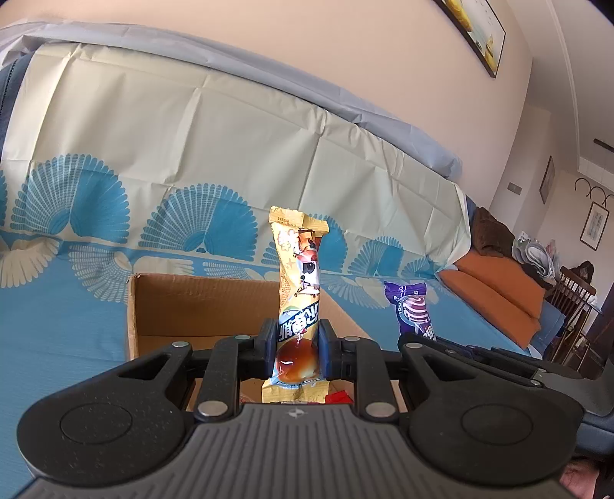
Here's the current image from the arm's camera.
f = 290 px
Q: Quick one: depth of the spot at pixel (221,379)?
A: 0.073 m.
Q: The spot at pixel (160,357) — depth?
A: 0.083 m.
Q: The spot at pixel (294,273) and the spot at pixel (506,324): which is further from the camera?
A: The spot at pixel (506,324).
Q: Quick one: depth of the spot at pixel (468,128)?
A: 1.229 m.
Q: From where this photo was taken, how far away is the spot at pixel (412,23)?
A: 0.784 m.
